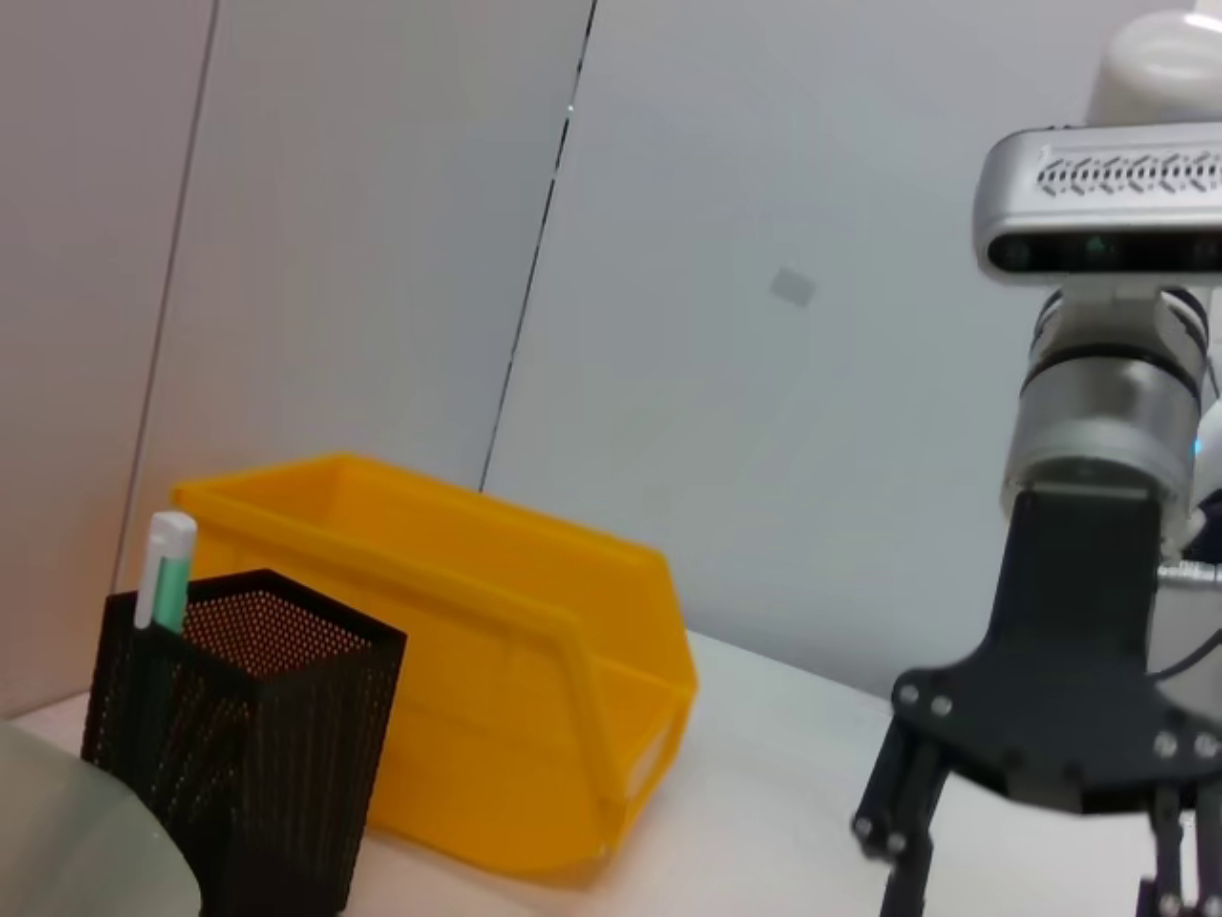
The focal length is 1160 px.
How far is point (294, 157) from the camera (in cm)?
57.7
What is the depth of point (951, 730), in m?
0.309
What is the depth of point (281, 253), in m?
0.587
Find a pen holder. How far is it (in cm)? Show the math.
Position in the image: (239, 767)
Endpoints: (92, 691), (379, 757)
Size in the image = sqrt((379 - 92)^2 + (757 - 691)^2) = 294 px
Actual size: about 9.7 cm
Distance from the camera = focal length * actual size / size in the image = 1160 * 9.7 / 294 = 38.3 cm
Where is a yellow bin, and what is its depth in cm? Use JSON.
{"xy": [480, 669], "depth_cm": 45.6}
